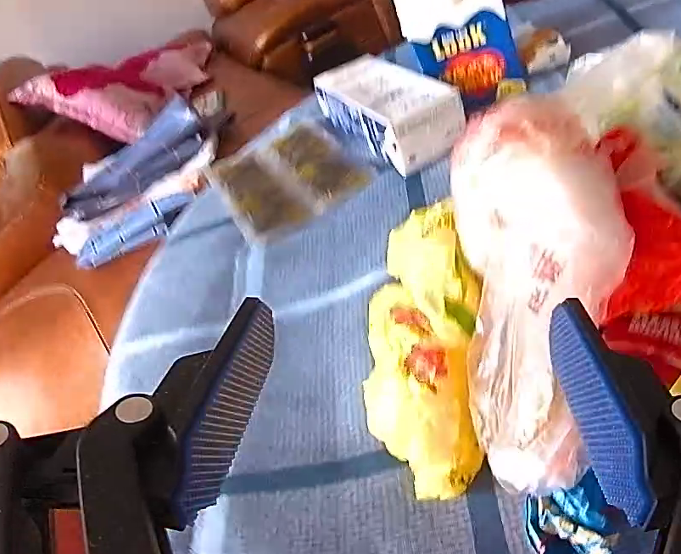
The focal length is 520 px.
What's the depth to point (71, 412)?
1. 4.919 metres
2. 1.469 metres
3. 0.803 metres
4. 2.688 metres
3.
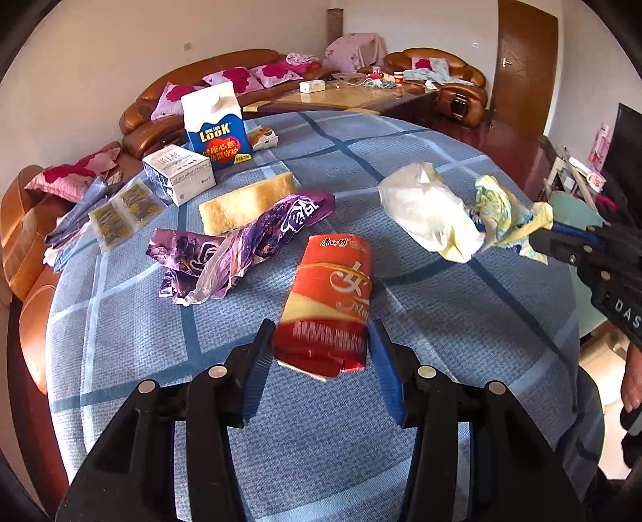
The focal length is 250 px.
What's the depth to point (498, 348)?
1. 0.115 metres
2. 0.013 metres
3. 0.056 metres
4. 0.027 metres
1.
